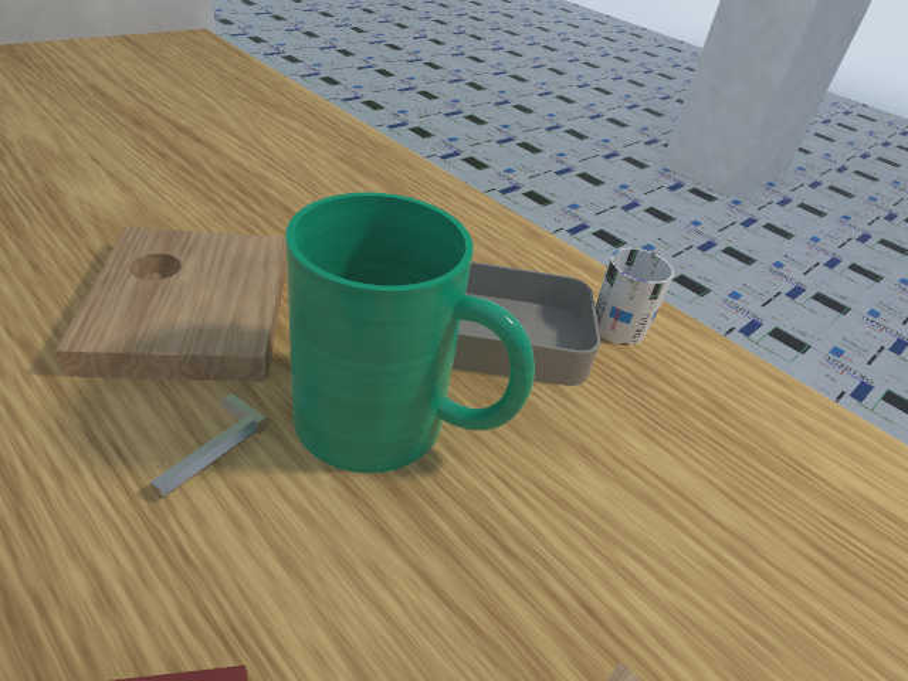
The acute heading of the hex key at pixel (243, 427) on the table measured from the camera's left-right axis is 55 degrees.
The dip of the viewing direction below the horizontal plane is 39 degrees.
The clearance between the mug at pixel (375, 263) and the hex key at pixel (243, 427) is 10 mm.
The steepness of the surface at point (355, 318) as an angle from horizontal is 90 degrees.
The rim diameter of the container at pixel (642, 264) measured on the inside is 34 mm.
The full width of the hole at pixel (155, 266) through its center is 26 mm.
